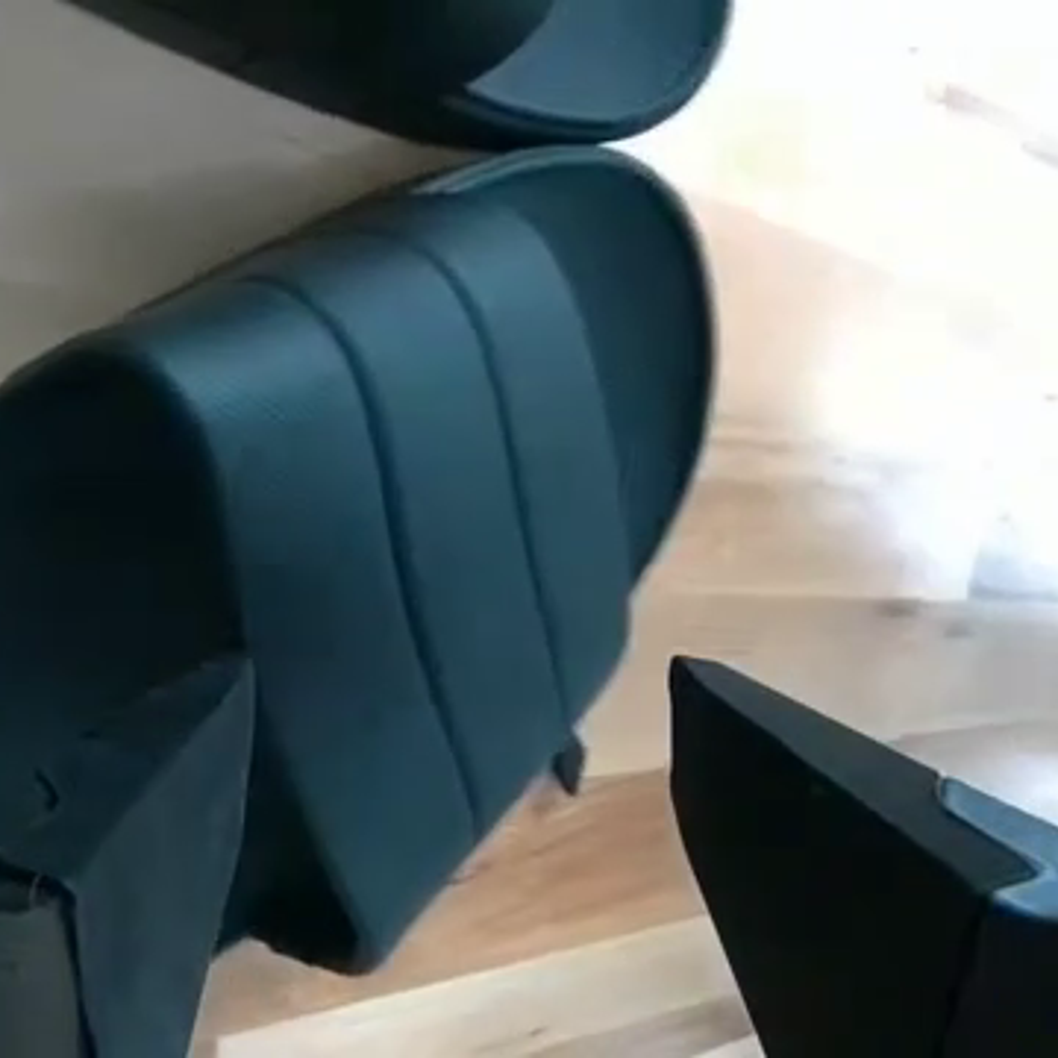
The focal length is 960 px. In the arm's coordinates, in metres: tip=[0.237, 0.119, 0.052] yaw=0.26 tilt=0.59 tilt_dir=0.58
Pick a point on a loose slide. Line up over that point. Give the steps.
Loose slide: at (412, 530)
Going straight down, the gripper lands at: (395, 665)
Gap right in the image ~ 0.003 m
Gap up in the image ~ 0.018 m
Image right, in the arm's axes = (cos(yaw), sin(yaw)) = (cos(0.26), sin(0.26)) = (0.966, 0.257)
Image up, in the arm's axes = (-sin(yaw), cos(yaw)) = (-0.257, 0.966)
Move = gap right * image right + gap up * image up = 0.003 * (0.966, 0.257) + 0.018 * (-0.257, 0.966) = (-0.002, 0.018) m
New position = tip + move = (0.237, 0.119) + (-0.002, 0.018) = (0.235, 0.137) m
Length of the move = sqrt((-0.002)**2 + 0.018**2) = 0.018 m
Lined up already (within 0.02 m)? 0.018 < 0.02, so yes
